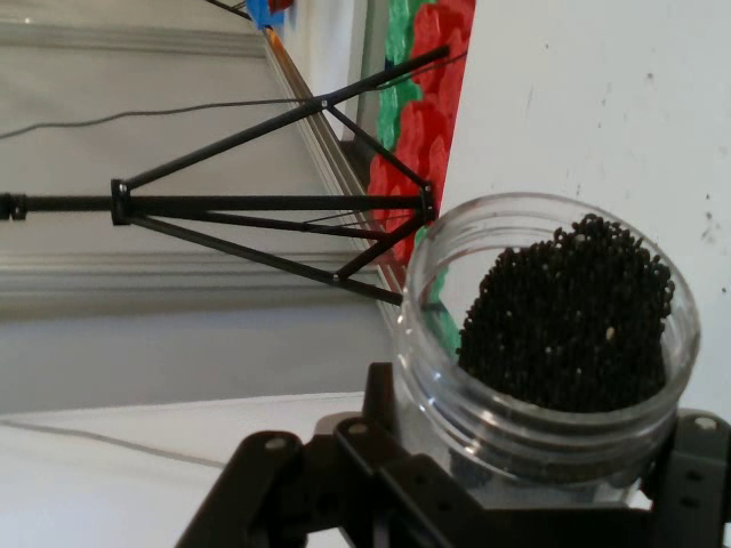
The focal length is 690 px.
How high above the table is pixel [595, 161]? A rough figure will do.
approx. 0.00m
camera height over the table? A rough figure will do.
approx. 0.32m
